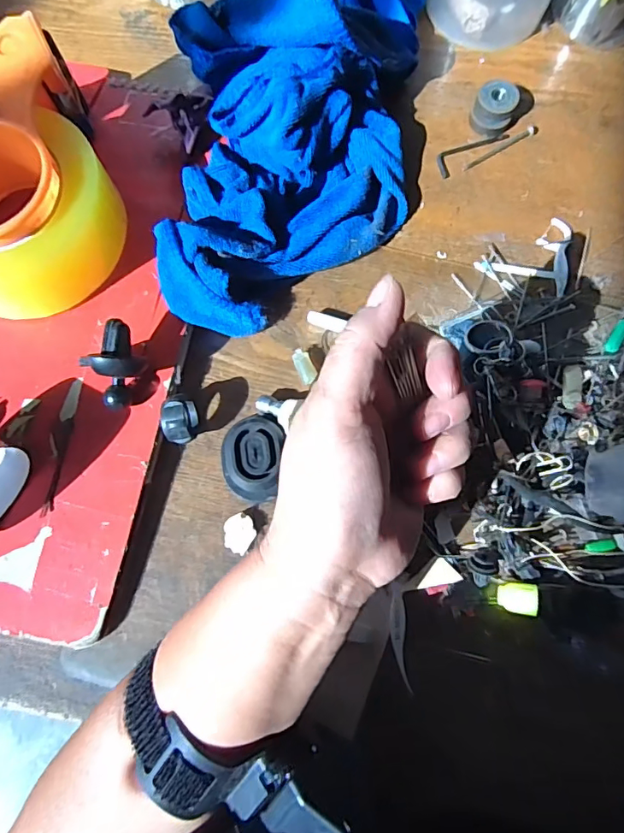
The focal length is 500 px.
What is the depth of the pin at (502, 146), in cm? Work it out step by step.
Edge pixels: (465, 166), (538, 127)
Real size ≈ 6.0 cm
Size in the image = √((538 - 465)² + (166 - 127)²) = 83 px
Distance from the camera = focal length · real size / size in the image = 500 · 6.0 / 83 = 36.1 cm
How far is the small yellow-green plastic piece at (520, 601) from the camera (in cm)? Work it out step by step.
Edge pixels: (496, 599), (539, 599)
Real size ≈ 2.3 cm
Size in the image = 539 - 496 = 43 px
Distance from the camera = focal length · real size / size in the image = 500 · 2.3 / 43 = 26.7 cm
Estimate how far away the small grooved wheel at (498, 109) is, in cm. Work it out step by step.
Edge pixels: (506, 81), (481, 135)
Real size ≈ 4.4 cm
Size in the image = √((506 - 481)² + (135 - 81)²) = 60 px
Distance from the camera = focal length · real size / size in the image = 500 · 4.4 / 60 = 36.7 cm
